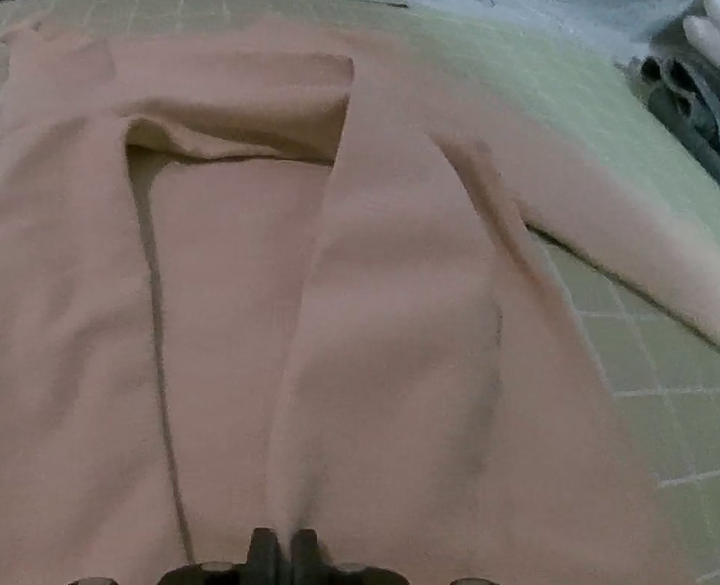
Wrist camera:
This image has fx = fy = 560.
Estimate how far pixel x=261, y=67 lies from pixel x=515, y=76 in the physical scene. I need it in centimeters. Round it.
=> 25 cm.
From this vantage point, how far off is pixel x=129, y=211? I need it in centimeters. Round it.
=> 22 cm.
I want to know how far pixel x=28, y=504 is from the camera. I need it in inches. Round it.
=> 6 in.
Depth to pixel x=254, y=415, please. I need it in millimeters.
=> 185 mm.
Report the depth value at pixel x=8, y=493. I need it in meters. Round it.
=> 0.14 m.
